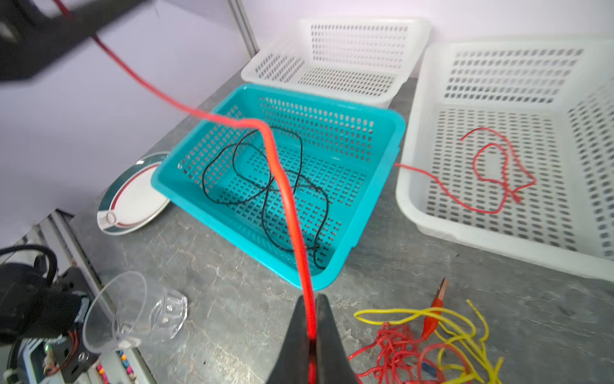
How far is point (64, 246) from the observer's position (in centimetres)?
46.4

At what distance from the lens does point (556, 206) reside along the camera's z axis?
0.29m

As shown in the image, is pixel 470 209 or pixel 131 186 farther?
pixel 131 186

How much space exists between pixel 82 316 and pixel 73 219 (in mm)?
264

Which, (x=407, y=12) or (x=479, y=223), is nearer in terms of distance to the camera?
(x=479, y=223)

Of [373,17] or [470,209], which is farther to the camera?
[373,17]

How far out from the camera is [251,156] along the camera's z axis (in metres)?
0.48

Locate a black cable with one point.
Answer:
[259, 189]

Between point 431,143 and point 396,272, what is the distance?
229 mm

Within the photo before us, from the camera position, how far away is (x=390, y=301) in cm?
28.4

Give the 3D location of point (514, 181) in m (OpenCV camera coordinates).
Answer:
(0.307, -0.004, 0.324)

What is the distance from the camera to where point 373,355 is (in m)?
0.26

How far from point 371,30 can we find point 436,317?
0.54 meters

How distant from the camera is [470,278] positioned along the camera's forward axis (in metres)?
0.28

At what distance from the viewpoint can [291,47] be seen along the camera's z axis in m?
0.58

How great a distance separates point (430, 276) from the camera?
0.949 ft

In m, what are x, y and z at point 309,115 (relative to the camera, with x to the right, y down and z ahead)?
(-0.002, -0.120, 0.401)

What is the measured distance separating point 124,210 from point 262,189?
32.3 cm
